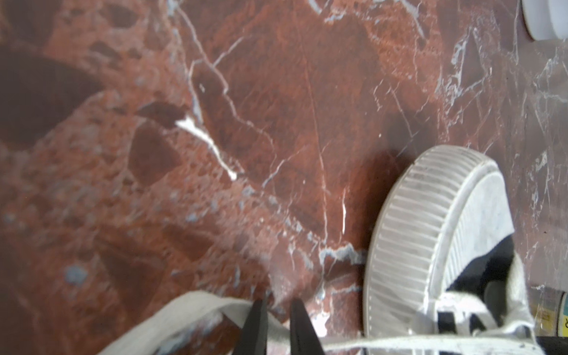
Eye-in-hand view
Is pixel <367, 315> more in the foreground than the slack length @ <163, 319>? No
